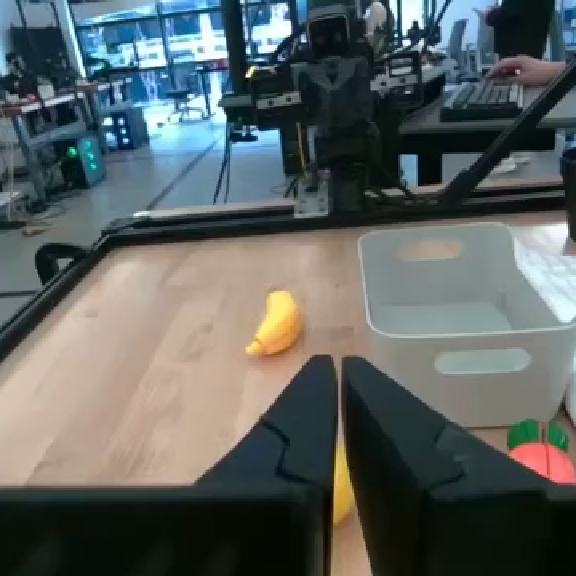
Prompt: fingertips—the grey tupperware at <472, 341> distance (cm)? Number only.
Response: 22.3

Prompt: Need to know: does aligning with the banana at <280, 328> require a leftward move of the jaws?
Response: yes

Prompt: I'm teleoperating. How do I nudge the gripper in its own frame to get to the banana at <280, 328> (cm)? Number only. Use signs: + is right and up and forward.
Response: [-2.3, -13.2, 32.7]

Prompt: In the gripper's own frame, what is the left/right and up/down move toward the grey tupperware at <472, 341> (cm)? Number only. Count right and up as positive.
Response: [9.6, -7.7]

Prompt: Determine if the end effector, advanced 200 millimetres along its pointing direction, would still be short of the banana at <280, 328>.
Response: yes

